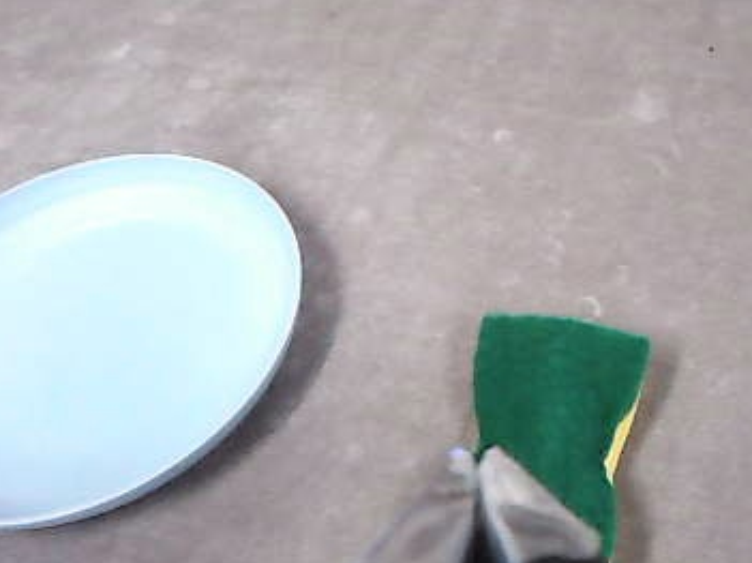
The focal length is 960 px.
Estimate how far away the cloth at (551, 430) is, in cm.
36.7
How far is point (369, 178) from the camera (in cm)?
49.4
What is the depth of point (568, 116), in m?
0.502
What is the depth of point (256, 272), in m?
0.446
